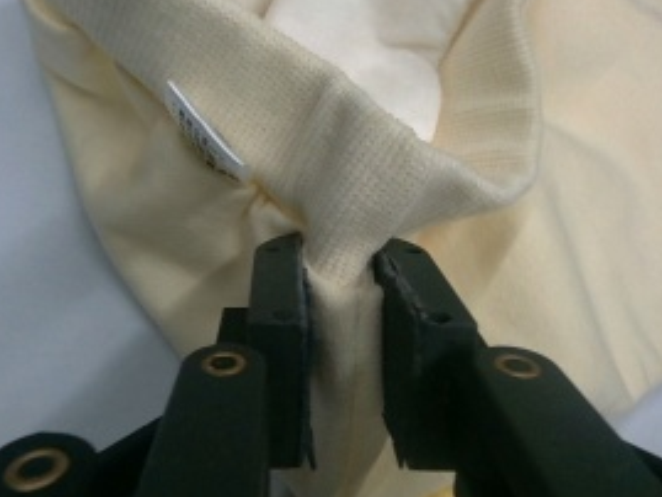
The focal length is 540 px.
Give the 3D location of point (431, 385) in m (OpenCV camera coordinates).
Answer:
(0.014, 0.020, 0.078)

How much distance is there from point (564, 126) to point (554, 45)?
0.036m

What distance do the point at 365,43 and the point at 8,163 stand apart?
0.359 feet

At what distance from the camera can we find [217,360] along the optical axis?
0.233ft

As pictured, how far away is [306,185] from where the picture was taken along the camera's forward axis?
10.4 centimetres

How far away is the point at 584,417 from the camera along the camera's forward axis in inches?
2.42

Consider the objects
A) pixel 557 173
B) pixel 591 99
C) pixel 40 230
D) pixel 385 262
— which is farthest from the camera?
pixel 591 99

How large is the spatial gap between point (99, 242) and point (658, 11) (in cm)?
23.1

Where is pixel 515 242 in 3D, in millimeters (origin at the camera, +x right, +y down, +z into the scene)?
(48, -2, 143)

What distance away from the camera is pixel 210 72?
9.9cm

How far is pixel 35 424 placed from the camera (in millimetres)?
102

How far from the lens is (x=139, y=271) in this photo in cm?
10.5

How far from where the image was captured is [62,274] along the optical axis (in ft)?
0.386

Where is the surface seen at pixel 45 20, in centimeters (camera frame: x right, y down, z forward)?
(-6.1, -4.8, 10.8)

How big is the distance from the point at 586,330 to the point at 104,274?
113 mm

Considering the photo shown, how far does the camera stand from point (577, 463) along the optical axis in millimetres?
54

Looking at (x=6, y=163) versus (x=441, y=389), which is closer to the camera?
(x=441, y=389)

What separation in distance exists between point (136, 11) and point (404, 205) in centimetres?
6.2

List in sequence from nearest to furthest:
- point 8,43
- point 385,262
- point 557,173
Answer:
point 385,262 < point 8,43 < point 557,173

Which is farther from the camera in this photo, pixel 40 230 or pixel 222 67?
pixel 40 230

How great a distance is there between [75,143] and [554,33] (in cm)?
16.7

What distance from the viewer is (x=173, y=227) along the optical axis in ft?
0.352

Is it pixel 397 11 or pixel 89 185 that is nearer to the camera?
pixel 89 185
